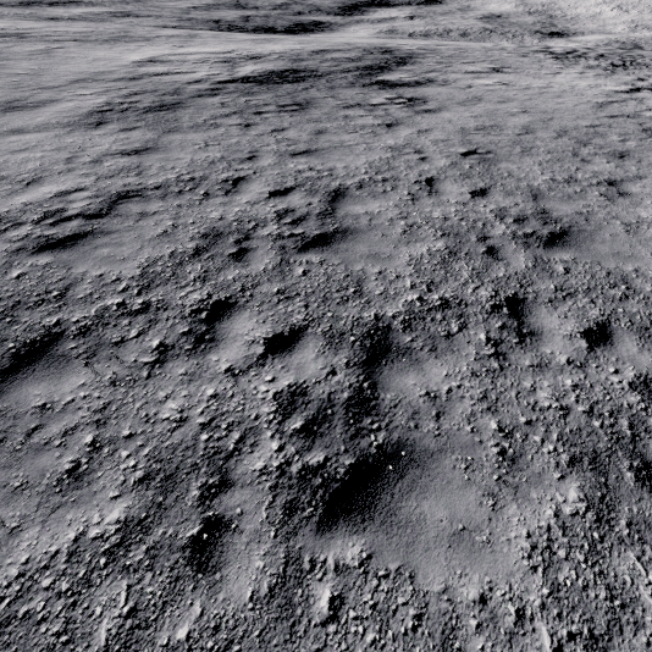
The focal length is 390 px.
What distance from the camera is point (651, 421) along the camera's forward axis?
14.5 ft

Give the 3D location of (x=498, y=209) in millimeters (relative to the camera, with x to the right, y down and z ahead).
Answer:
(3331, -2268, 7738)

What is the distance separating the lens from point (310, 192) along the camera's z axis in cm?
786

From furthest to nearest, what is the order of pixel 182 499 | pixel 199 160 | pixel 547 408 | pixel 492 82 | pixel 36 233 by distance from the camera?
pixel 492 82 → pixel 199 160 → pixel 36 233 → pixel 547 408 → pixel 182 499

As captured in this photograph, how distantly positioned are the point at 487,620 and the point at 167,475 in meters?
2.84

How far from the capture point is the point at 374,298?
218 inches

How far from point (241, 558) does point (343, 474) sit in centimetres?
113

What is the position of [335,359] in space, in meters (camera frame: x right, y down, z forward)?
(0.10, 0.40, 4.70)

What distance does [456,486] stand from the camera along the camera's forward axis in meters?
3.71

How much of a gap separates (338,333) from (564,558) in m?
3.05

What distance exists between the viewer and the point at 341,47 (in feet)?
84.0

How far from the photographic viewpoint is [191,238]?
6330 millimetres

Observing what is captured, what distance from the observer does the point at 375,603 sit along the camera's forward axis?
3014mm

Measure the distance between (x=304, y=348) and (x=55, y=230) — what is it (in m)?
4.90

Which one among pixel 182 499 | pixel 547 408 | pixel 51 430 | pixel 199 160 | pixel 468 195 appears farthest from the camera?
pixel 199 160

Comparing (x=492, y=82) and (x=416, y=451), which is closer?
(x=416, y=451)

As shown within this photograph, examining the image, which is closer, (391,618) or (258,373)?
(391,618)

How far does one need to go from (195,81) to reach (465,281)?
49.2 ft

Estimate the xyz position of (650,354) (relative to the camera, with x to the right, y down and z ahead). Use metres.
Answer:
(4.06, 0.36, 5.13)

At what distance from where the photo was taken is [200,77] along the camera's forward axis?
15.8 metres

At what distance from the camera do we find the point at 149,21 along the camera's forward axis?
74622 mm

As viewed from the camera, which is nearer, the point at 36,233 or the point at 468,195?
the point at 36,233

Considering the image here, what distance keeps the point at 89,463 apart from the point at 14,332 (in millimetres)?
2287
